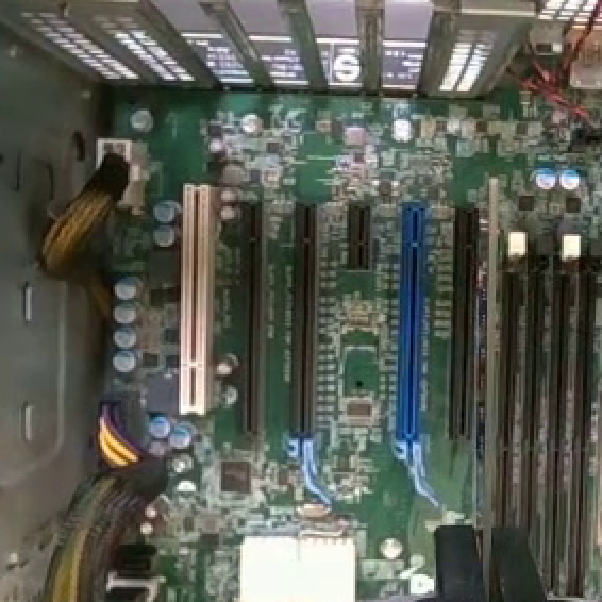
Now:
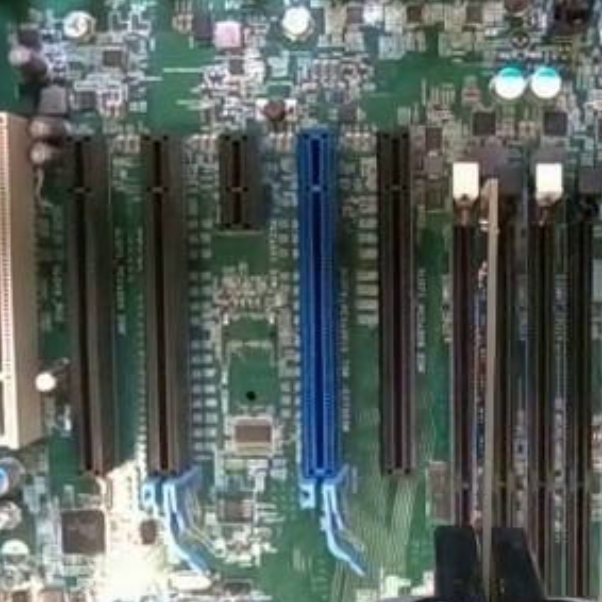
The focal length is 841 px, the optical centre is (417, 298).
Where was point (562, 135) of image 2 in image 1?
[577, 212]
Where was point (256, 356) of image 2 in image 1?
[364, 356]
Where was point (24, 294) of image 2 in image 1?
[209, 309]
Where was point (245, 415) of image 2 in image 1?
[354, 397]
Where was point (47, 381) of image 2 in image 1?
[225, 369]
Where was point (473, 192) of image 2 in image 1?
[521, 252]
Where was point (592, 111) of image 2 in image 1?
[598, 198]
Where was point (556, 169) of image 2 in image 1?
[576, 239]
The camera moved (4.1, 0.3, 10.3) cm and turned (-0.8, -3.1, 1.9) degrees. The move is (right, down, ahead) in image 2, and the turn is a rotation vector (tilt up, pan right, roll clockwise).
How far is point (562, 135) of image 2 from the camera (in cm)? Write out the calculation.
In image 1: (577, 212)
Lens distortion: small
Without the rotation = (577, 212) rotated by (0.8, 3.1, -1.9) degrees = (622, 193)
Disparity in x = 622 - 562 = 60 px
Pixels from centre = 622 - 417 = 205 px
Depth = (focal length · move right - pixels from centre · move ahead) / disparity = (841 · 4.1 - 205 · 10.3) / 60 = (3448.1 - 2111.5) / 60 = 1336.6 / 60 = 22.3 cm
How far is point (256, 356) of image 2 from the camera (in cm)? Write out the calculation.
In image 1: (364, 356)
Lens distortion: small
Without the rotation = (364, 356) rotated by (0.8, 3.1, -1.9) degrees = (411, 345)
Disparity in x = 411 - 256 = 155 px
Pixels from centre = 411 - 417 = -6 px
Depth = (focal length · move right - pixels from centre · move ahead) / disparity = (841 · 4.1 - (-6) · 10.3) / 155 = (3448.1 - (-61.8)) / 155 = 3509.9 / 155 = 22.6 cm
